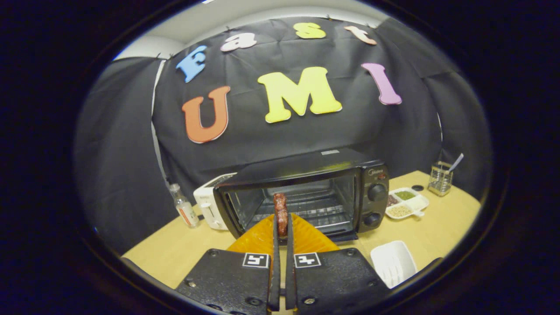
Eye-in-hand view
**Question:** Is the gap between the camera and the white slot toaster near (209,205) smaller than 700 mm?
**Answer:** yes

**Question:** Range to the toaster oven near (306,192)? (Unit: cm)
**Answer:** 44.6 cm

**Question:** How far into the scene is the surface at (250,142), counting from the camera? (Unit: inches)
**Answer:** 23.4 in

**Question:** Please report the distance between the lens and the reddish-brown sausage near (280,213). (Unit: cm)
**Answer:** 13.2 cm

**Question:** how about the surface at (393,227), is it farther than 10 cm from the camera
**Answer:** yes

